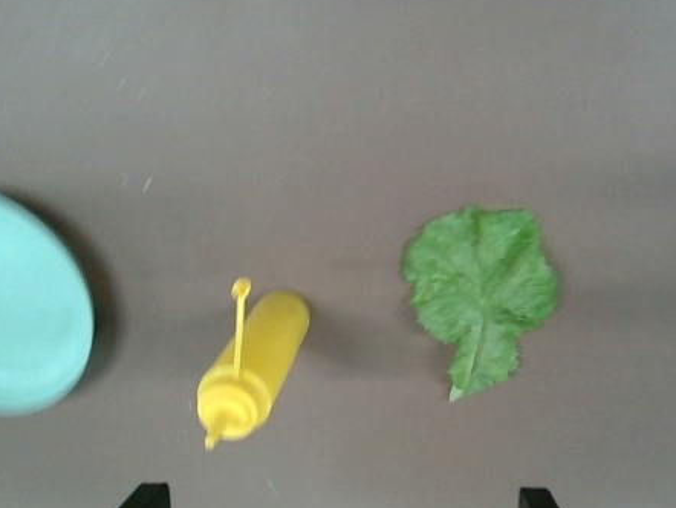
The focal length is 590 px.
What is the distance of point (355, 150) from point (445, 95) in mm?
78

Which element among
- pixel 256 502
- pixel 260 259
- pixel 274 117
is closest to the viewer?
pixel 274 117

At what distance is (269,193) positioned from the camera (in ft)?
1.559

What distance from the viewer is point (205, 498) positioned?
1.888 ft

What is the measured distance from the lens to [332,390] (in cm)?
52.0

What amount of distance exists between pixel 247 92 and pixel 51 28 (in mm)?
151

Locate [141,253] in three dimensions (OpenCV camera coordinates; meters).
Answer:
(-0.162, 0.000, 0.507)

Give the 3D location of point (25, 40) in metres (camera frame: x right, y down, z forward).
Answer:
(-0.232, -0.159, 0.469)

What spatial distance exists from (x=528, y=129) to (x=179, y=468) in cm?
43.9

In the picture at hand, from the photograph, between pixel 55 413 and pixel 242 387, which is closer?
pixel 242 387

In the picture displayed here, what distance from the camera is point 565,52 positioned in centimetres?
41.2

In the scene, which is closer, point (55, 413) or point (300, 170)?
point (300, 170)

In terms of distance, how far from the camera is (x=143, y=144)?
1.572 ft

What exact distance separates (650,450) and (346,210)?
34.0 centimetres

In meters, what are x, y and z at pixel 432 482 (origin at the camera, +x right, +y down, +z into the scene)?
(0.087, 0.212, 0.533)

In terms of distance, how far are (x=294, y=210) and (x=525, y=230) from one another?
0.181 meters

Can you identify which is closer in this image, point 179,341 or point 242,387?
point 242,387

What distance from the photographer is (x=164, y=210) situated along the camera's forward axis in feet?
1.616

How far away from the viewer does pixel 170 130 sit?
0.472m

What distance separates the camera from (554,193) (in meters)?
0.441

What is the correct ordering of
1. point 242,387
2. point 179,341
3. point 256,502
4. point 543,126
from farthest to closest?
point 256,502, point 179,341, point 543,126, point 242,387

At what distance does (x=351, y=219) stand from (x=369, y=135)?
0.067 m

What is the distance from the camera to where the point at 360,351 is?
50.4 cm
